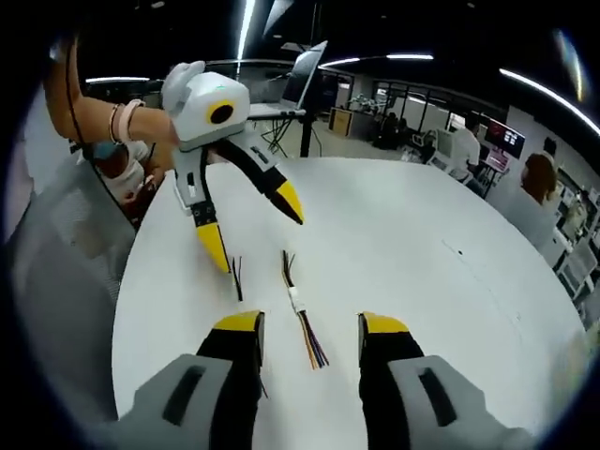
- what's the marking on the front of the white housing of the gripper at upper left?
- yellow oval with a dark centre
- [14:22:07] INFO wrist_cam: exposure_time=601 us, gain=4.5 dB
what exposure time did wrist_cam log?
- The wrist_cam exposure time was logged as 601 us.
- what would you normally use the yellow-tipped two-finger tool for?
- gripping and picking up objects
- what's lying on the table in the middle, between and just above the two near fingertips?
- a bundle of coloured wires with a white connector
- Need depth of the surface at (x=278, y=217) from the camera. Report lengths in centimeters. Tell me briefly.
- The surface at (x=278, y=217) is at a depth of 34.2cm.
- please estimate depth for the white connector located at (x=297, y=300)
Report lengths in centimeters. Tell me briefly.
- From the lens, the white connector located at (x=297, y=300) is about 21.9cm away.
